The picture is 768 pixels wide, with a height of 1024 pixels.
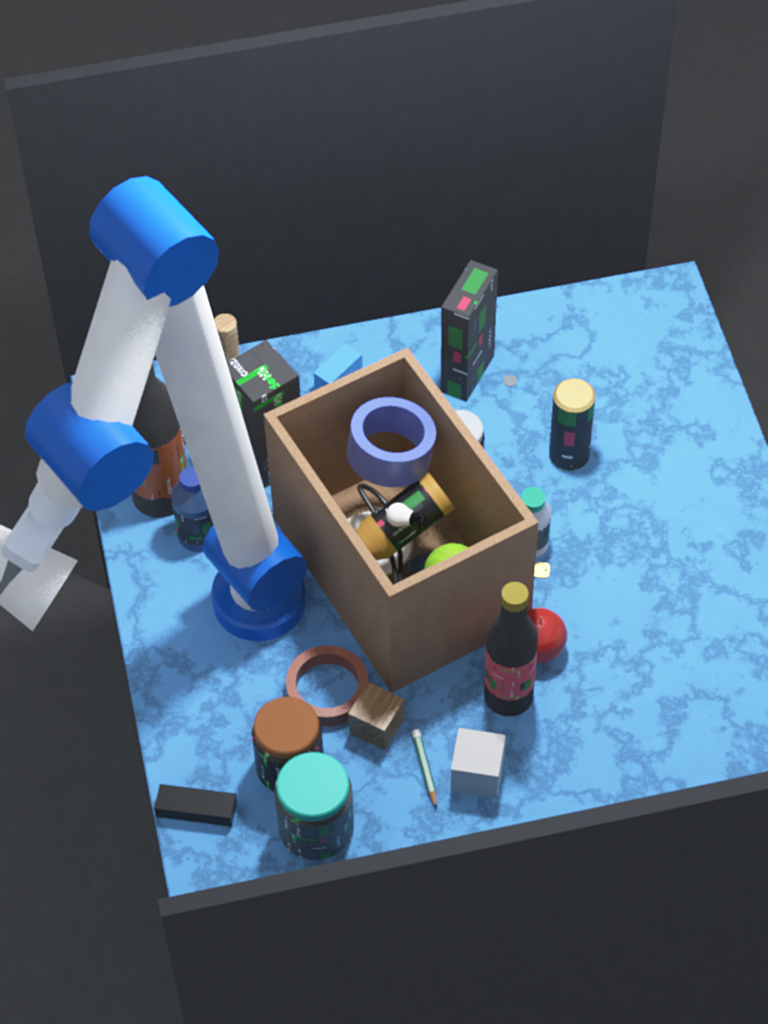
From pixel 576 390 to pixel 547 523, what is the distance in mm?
173

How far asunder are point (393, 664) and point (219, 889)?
1.502 ft

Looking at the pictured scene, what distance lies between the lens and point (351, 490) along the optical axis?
9.934 feet

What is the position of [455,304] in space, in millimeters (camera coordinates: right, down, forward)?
(90, -262, 2973)

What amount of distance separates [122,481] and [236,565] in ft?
1.67

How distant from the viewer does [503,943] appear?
268.1 cm

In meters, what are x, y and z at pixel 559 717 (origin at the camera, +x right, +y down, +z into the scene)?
(0.211, 0.247, 2.840)

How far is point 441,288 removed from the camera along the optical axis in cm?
350.1

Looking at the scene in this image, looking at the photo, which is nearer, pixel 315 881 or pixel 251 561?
pixel 315 881

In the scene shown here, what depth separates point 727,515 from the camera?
9.849 feet

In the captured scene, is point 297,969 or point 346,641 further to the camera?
point 346,641

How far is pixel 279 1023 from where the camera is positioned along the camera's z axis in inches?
107.28

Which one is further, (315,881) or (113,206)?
(315,881)

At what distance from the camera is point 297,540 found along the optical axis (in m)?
2.95

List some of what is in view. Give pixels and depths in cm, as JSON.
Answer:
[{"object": "pencil", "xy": [424, 765], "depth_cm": 279.4}]

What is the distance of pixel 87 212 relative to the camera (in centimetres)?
319.9

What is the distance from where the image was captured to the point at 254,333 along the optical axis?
348.9 cm

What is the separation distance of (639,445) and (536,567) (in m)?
0.24
